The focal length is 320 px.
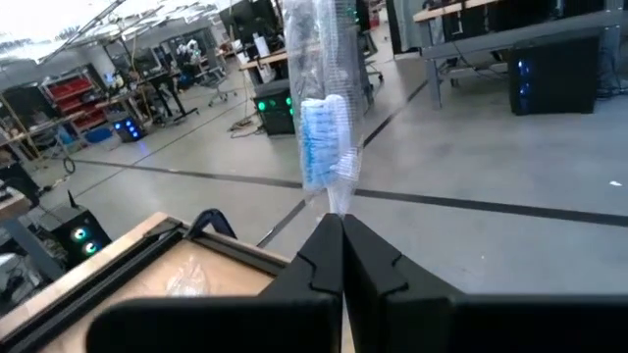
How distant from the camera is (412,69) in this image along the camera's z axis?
4297mm

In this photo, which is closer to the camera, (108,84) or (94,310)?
(94,310)

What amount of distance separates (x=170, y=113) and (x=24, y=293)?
16.136ft

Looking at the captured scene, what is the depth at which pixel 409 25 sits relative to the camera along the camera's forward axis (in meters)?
4.587

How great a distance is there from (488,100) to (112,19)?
6167 mm

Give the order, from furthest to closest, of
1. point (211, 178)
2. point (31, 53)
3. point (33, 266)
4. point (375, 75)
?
point (31, 53) → point (375, 75) → point (211, 178) → point (33, 266)

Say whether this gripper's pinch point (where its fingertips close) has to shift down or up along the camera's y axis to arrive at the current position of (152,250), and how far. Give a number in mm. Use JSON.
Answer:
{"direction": "down", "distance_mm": 118}

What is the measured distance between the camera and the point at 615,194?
143.0cm

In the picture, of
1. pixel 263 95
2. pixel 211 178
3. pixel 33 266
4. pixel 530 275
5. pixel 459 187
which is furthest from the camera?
pixel 263 95

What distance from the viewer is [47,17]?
5330 mm

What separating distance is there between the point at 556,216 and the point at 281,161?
211.5cm

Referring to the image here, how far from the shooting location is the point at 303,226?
198.5 centimetres

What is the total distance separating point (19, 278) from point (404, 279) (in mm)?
2816

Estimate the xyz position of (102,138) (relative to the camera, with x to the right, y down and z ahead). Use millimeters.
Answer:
(-4405, -732, 6630)

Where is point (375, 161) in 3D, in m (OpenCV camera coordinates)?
(0.478, -0.094, 2.423)

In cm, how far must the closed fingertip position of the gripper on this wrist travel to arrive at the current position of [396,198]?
190.6

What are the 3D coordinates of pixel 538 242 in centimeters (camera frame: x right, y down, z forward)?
(96.2, 29.5, 134.4)

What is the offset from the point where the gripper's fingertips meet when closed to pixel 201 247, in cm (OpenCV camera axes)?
(-20.3, 11.0, 44.2)

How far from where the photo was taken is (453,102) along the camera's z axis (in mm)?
2914

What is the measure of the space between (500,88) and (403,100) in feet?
2.958

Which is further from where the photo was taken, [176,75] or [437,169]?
[176,75]

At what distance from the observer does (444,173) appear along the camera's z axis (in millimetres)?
2007

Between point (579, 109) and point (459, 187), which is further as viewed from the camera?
point (579, 109)

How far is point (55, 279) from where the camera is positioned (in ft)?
4.772

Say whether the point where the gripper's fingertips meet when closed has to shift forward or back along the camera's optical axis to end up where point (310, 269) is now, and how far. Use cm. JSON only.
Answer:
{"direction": "back", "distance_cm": 4.2}

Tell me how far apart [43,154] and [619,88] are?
8316 mm

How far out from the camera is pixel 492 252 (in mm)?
1377
